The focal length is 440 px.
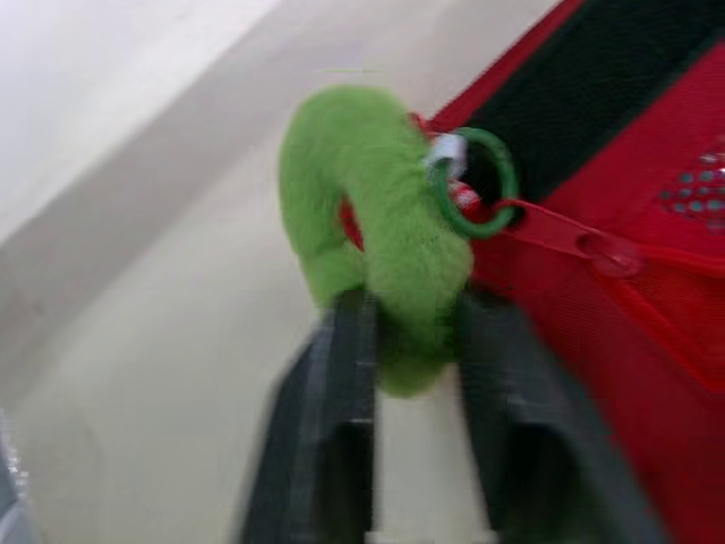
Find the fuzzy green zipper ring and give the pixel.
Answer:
(373, 215)

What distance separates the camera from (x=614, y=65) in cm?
8.7

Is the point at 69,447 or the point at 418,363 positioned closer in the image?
the point at 418,363

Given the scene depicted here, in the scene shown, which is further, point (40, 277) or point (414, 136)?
point (40, 277)

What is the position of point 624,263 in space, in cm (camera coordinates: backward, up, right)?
(-8.3, 0.2, 4.9)

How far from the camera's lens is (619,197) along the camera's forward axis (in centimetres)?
8.7

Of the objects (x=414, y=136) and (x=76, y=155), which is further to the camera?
(x=76, y=155)

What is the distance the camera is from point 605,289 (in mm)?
86

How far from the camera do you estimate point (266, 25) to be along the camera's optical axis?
0.21m

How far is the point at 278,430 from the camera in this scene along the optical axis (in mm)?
64

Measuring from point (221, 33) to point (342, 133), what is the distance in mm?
167

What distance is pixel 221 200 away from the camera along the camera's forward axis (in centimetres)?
17.3

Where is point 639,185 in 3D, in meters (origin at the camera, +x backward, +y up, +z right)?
(-0.086, 0.017, 0.054)

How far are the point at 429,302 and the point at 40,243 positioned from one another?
189mm

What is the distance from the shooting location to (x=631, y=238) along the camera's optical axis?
85 millimetres

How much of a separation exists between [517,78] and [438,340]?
0.186ft

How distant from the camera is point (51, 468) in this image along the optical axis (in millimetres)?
146

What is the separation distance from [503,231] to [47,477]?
0.534 feet
